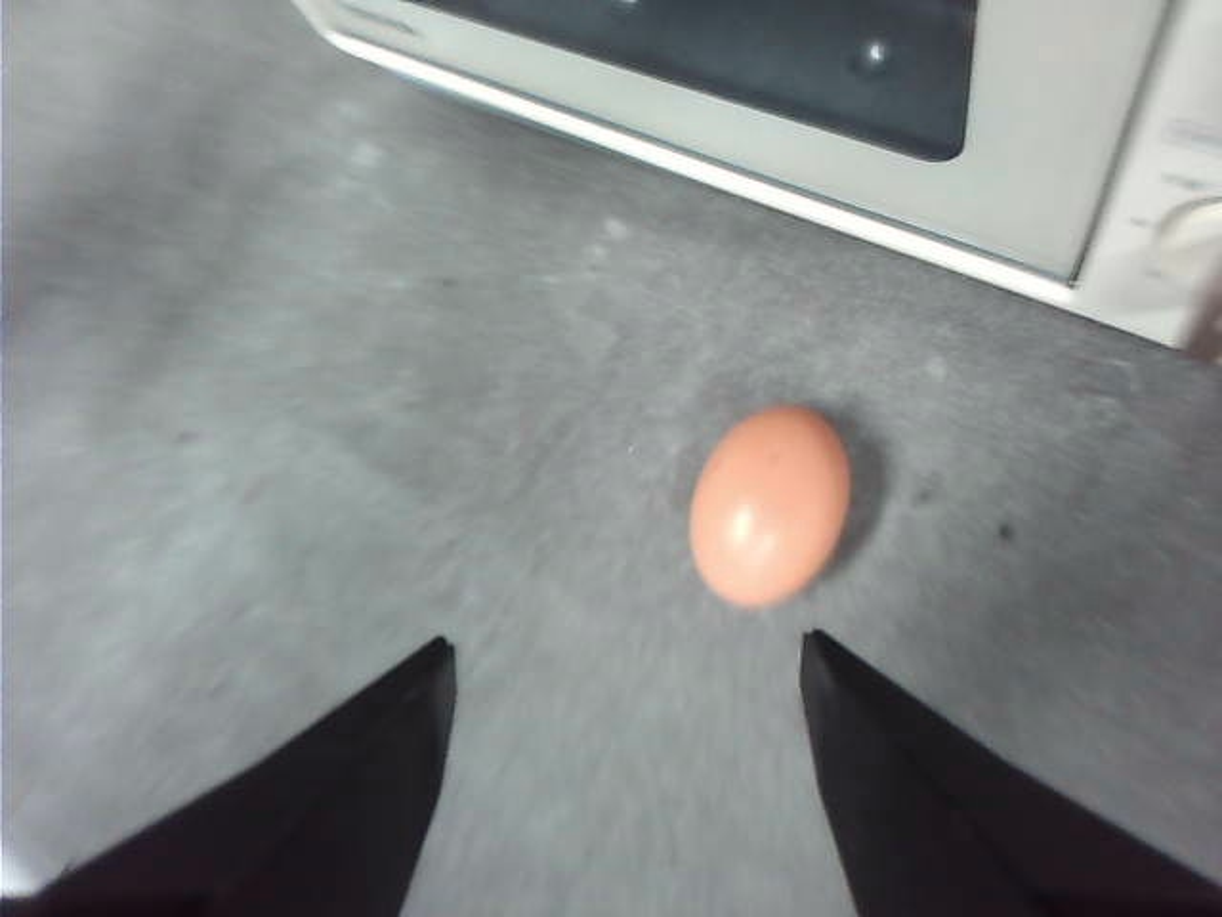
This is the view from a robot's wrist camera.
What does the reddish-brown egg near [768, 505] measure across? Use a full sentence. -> The real width of the reddish-brown egg near [768, 505] is roughly 0.045 metres.
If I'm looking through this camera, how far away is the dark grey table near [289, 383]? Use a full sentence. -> The camera sees the dark grey table near [289, 383] at a depth of 0.336 metres.
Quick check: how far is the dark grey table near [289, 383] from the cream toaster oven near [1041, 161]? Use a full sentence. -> The Euclidean distance from the dark grey table near [289, 383] to the cream toaster oven near [1041, 161] measures 0.268 metres.
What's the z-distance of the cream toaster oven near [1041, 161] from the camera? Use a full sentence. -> The z-distance from the camera to the cream toaster oven near [1041, 161] is 0.194 metres.
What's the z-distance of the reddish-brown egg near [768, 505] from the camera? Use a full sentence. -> The reddish-brown egg near [768, 505] is at a depth of 0.236 metres.
